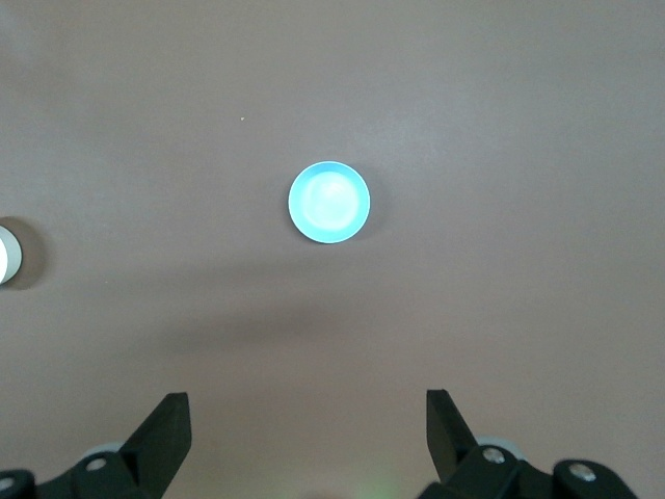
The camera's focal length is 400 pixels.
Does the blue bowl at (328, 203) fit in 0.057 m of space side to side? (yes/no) no
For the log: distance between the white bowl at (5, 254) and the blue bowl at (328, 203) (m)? 0.49 m
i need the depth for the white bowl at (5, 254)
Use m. 0.60 m
